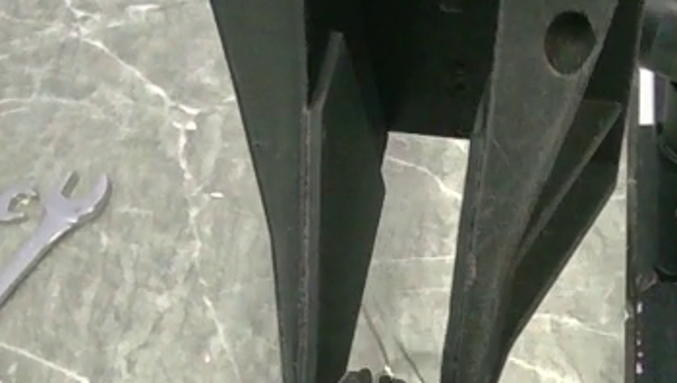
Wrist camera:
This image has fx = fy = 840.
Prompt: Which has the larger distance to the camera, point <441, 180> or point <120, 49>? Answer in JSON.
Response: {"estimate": "point <120, 49>"}

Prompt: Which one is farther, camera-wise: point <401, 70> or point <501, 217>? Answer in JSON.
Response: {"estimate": "point <401, 70>"}

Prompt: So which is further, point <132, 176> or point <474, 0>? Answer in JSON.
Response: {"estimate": "point <132, 176>"}

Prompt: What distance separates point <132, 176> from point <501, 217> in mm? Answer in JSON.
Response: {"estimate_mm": 523}

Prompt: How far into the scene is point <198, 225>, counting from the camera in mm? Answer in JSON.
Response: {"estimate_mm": 586}

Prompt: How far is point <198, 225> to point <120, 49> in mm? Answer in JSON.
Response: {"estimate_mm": 214}

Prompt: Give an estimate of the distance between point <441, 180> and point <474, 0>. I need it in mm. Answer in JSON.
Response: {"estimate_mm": 393}

